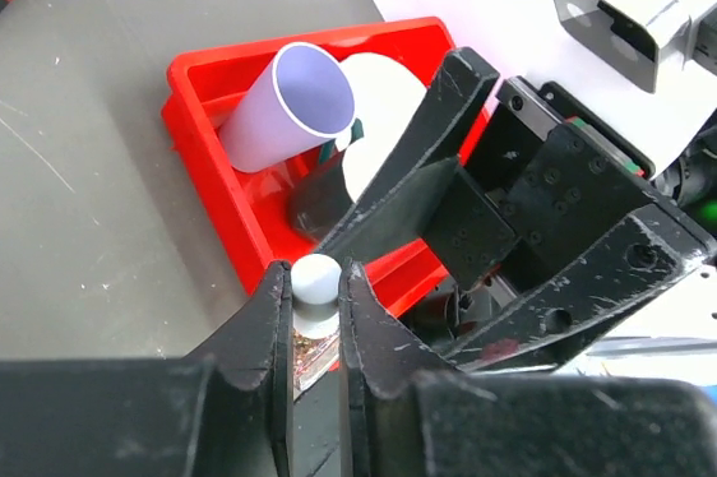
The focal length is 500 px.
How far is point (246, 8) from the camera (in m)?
0.582
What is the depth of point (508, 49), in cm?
68.0
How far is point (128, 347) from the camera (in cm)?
39.7
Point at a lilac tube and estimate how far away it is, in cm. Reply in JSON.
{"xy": [310, 111], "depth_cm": 47.1}
